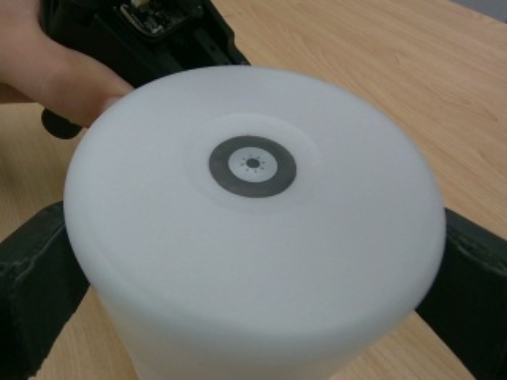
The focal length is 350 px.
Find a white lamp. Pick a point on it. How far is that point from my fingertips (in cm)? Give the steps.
Where the fingertips would meet: at (237, 209), depth ≈ 11.2 cm
White lamp: at (255, 230), depth ≈ 6.2 cm
Forward = object depth - fingertip depth = 6.2 - 11.2 = -5.0 cm
Right of the fingertips ≈ -0.1 cm
Down from the fingertips ≈ 0.1 cm
Distance = √(forward² + right² + down²) = √((-5.0)² + (-0.1)² + 0.1²) = 5.0 cm
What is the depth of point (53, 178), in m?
0.23
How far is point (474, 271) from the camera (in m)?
0.07
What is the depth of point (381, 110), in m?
0.29
